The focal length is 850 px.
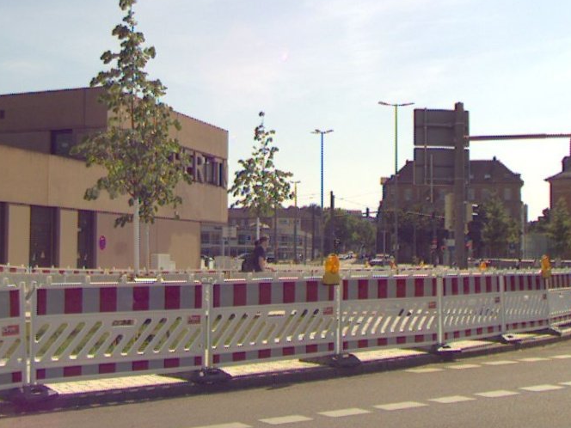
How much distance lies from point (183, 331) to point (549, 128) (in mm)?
18442

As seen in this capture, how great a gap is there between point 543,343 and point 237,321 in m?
6.56

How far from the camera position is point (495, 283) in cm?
1417

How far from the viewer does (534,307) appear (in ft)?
51.4

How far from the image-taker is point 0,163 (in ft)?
83.6

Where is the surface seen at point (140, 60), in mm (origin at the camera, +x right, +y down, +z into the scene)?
(-2538, -2566, 14512)

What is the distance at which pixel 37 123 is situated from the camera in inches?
1286

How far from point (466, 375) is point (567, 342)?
14.7 feet

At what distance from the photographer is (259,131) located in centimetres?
2779

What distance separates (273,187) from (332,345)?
16.7 metres

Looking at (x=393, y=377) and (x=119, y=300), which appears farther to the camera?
(x=393, y=377)

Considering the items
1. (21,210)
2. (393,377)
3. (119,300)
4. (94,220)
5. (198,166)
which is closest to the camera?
(119,300)

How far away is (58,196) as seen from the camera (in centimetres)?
2873

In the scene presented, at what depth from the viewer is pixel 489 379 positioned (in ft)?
32.3

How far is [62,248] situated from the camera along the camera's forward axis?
28912 millimetres

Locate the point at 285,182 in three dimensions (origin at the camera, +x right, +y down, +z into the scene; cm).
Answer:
(-9, -98, 2786)

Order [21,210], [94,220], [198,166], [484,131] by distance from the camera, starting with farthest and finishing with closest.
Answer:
[198,166]
[94,220]
[484,131]
[21,210]

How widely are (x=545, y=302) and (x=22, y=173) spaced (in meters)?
17.0

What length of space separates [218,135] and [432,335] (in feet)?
105

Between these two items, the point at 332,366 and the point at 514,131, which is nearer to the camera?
the point at 332,366

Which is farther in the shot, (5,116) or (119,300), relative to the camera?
(5,116)

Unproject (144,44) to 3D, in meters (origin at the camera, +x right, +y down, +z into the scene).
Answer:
(-2.47, -2.84, 14.59)

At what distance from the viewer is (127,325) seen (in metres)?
13.7
